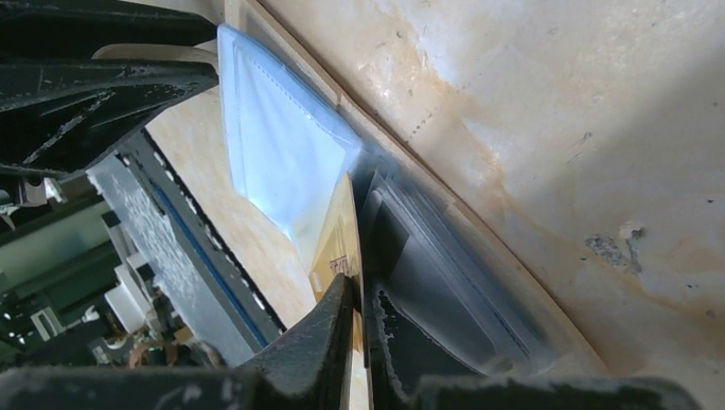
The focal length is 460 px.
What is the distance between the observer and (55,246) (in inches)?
192.70

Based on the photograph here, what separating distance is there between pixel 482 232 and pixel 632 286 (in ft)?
0.117

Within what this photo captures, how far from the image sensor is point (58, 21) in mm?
154

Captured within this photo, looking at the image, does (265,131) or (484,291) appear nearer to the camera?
(484,291)

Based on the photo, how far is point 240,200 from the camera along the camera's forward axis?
26.3 cm

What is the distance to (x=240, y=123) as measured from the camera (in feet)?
0.542

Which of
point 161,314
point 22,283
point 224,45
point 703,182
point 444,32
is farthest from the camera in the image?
point 22,283

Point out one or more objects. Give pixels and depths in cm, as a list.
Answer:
- card (340, 241): 15.3 cm

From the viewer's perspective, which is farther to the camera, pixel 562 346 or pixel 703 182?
pixel 562 346

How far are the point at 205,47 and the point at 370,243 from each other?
0.108 m

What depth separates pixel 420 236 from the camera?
0.122 metres

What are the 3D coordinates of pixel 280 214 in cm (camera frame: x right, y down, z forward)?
(-3.5, 0.4, 19.5)

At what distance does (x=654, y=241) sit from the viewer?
0.269 feet

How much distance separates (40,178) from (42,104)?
0.043 meters

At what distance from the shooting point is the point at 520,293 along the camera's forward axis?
0.112 m

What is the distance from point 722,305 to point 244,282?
0.317 m

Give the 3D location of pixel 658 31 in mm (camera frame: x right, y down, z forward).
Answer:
(44, -26, 66)

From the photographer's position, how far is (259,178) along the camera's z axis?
0.185 metres
